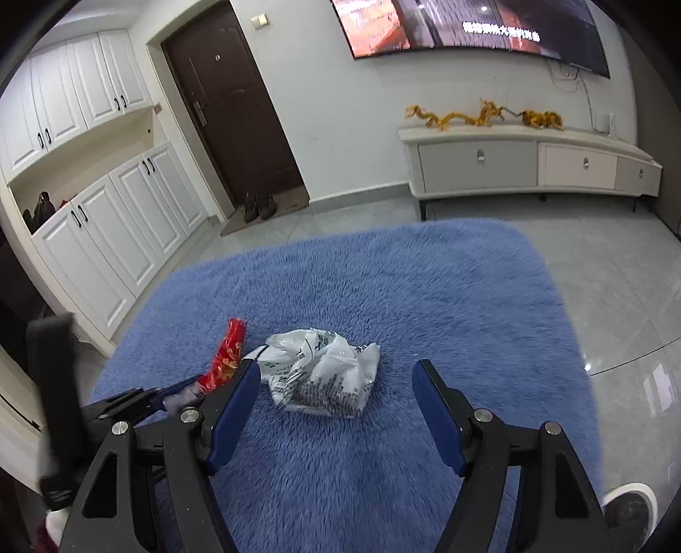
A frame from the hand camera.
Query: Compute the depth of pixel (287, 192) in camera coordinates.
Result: approx. 203.1 cm
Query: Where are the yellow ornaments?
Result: They are on top of the low cabinet against the wall.
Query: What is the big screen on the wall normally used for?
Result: It is normally used for watching programmes and videos.
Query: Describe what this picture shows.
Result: Black and blue gripper jaws reach over a fuzzy blue surface holding a crumpled white packet and a red wrapper, in a room with white cupboards, a dark door and a low cabinet.
